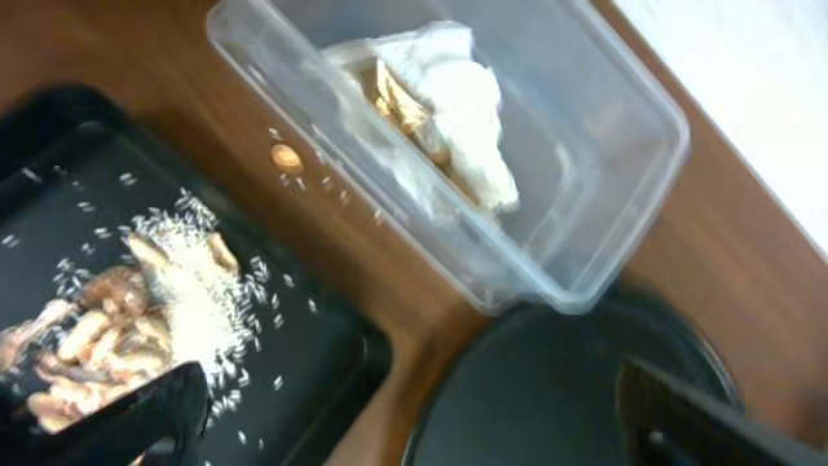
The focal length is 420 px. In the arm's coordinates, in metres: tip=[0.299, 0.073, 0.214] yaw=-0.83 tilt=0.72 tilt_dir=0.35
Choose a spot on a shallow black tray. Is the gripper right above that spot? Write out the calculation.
Shallow black tray: at (73, 146)
Where the gripper would land: (314, 337)
Gap right in the picture ≈ -0.165 m
Gap up in the picture ≈ 0.122 m
Picture right, in the arm's axes = (cos(yaw), sin(yaw)) = (cos(-0.83), sin(-0.83)) = (0.675, -0.738)
Picture up, in the arm's axes = (-sin(yaw), cos(yaw)) = (0.738, 0.675)
Move = gap right × picture right + gap up × picture up = -0.165 × (0.675, -0.738) + 0.122 × (0.738, 0.675) = (-0.021, 0.204) m
Target = tip + move = (0.299, 0.073) + (-0.021, 0.204) = (0.278, 0.277) m
Length of the move = √((-0.021)² + 0.204²) = 0.205 m
Lined up (within 0.02 m)? 0.205 ≥ 0.02, so no
